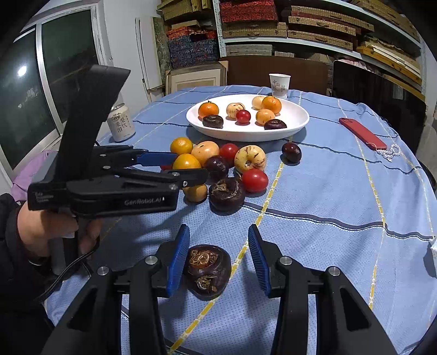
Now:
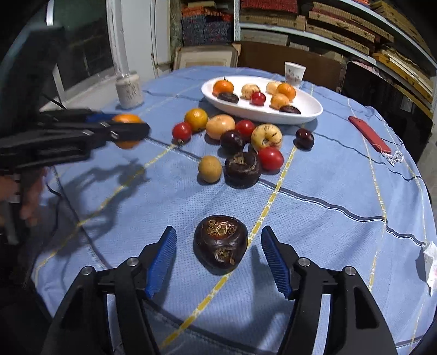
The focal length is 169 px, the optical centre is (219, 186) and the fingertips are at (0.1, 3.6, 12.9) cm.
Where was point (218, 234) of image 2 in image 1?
[200, 263]
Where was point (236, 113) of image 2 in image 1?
[220, 136]
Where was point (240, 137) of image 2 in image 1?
[222, 162]
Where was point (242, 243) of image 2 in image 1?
[226, 271]
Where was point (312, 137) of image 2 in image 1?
[299, 149]
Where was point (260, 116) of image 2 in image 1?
[246, 135]
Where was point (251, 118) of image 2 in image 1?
[236, 139]
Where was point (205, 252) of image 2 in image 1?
[190, 280]
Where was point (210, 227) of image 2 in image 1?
[193, 257]
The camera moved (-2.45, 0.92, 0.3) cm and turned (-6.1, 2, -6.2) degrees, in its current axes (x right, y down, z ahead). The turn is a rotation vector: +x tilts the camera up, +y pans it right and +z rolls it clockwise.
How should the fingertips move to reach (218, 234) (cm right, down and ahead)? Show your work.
Match in image 1: (200, 263)
Lens distortion: too large to triangulate
Depth: about 12.3 cm
Right of the camera = (x - centre x) * depth / focal length = (218 - 219) * 12.3 / 169 = -0.1 cm
Down from the camera = (y - centre y) * depth / focal length = (234 - 186) * 12.3 / 169 = 3.5 cm
Offset = (right, down, depth) - fingertips = (-0.1, 3.5, 12.3) - (0.1, 3.6, 12.9) = (-0.2, -0.1, -0.6) cm
Between the fingers? yes
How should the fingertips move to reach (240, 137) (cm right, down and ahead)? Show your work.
Match in image 1: (222, 162)
Lens distortion: small
With the camera's turn undone = (222, 162) rotated by (6.1, -2, 6.2) degrees = (220, 143)
Shift in x = 220 - 240 = -20 px
Pixels from centre = 220 - 219 = 1 px
Depth = (focal length * move right - pixels from centre * move ahead) / shift = (169 * (-2.45) - 1 * 0.3) / (-20) = (-414.05 - 0.3) / (-20) = -414.35 / (-20) = 20.7 cm
Right of the camera: about 2.6 cm
Down from the camera: about -6.2 cm
Offset = (right, down, depth) - fingertips = (2.6, -6.2, 20.7) - (0.1, 3.6, 12.9) = (2.5, -9.8, 7.8) cm
Between the fingers? no
